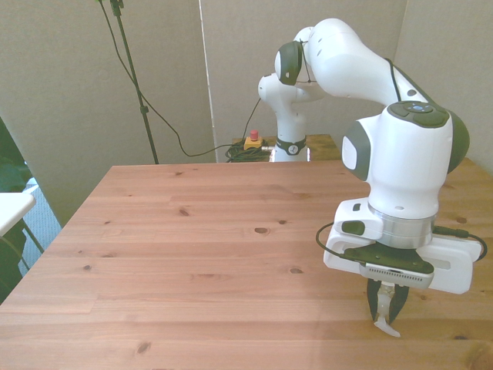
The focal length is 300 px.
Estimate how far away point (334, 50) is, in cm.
56.7
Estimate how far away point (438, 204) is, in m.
0.387
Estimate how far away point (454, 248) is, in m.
0.398
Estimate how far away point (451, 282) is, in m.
0.416
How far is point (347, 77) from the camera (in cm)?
56.9
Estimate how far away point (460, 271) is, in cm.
40.5
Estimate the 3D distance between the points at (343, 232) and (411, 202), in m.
0.105
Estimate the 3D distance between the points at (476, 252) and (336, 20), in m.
0.501
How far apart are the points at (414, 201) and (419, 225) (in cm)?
3.4
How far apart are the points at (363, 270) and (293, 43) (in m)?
0.525
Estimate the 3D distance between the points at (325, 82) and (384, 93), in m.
0.110
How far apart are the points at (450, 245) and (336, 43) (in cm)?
39.8
